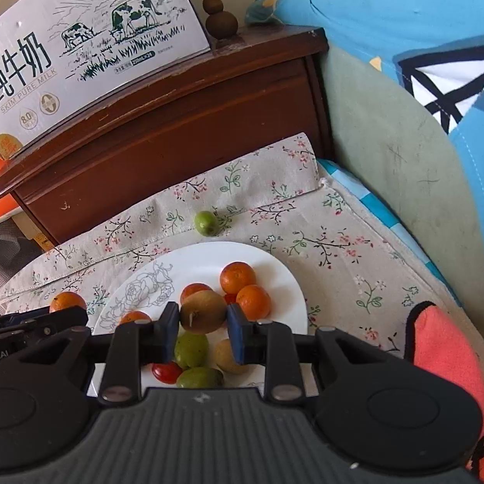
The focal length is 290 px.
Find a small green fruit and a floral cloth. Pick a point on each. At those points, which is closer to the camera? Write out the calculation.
Small green fruit: pixel (206, 223), depth: about 33.4 cm
Floral cloth: pixel (360, 280), depth: about 22.7 cm
Comparison: 22.7 < 33.4
Closer to the camera: floral cloth
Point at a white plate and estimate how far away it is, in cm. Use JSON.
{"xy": [159, 282], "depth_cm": 30.2}
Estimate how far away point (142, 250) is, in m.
0.373
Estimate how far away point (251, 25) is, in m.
0.450
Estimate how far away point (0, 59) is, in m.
0.265
